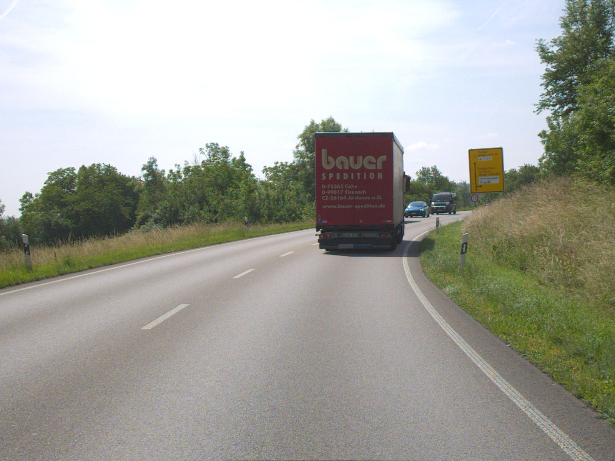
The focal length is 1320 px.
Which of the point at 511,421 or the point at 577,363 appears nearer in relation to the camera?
the point at 511,421

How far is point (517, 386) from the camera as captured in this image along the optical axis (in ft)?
37.6

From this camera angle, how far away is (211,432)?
29.5ft

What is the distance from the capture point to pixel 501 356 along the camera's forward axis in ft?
45.3

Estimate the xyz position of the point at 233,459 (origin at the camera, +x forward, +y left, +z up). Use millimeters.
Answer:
(7999, 448, -1380)

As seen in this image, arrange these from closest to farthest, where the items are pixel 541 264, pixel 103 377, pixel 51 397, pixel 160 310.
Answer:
pixel 51 397 < pixel 103 377 < pixel 160 310 < pixel 541 264

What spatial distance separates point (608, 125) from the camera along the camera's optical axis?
3502cm

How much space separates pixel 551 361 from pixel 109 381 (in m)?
4.57

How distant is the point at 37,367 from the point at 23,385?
1135 millimetres

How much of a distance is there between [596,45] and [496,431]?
32775mm

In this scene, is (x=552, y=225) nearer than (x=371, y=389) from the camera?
No

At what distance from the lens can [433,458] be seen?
812cm

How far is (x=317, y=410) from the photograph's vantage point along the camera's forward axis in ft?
32.7

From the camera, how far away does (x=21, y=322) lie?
693 inches

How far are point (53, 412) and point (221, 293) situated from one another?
13340 millimetres

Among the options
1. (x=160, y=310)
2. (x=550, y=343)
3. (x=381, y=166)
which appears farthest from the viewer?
(x=381, y=166)

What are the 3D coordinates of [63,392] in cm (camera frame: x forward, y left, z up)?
(1093, 202, -133)

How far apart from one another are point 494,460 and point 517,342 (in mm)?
7381

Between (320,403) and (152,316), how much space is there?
841cm

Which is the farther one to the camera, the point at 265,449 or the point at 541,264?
the point at 541,264

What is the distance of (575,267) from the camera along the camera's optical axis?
24.1m

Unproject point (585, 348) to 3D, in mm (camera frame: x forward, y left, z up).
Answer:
(14250, -3014, -1266)

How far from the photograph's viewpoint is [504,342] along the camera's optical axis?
15228mm
